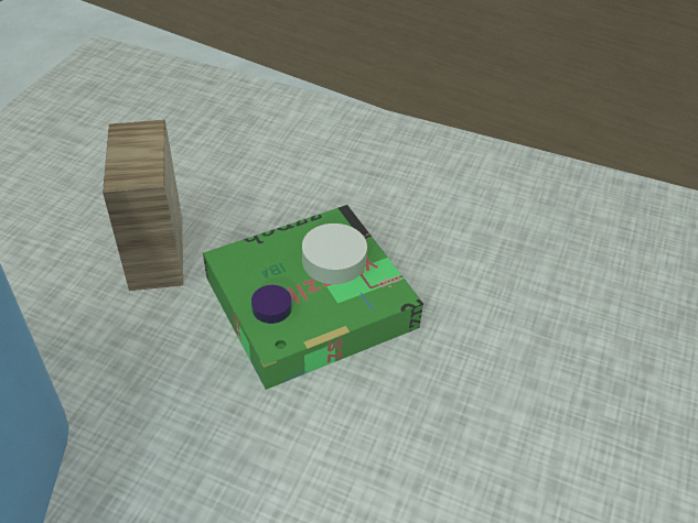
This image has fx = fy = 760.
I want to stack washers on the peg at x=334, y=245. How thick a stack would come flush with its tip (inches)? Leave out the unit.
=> 0.5
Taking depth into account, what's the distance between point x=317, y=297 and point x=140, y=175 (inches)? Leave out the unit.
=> 4.6
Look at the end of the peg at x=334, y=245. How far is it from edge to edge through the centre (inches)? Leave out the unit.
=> 1.5
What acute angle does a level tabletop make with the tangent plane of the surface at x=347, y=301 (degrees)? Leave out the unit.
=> 0
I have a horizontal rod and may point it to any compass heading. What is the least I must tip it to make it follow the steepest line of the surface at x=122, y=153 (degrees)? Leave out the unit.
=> 0
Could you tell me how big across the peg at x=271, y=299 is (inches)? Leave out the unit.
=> 0.9
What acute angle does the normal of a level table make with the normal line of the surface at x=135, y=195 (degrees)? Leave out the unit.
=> 89
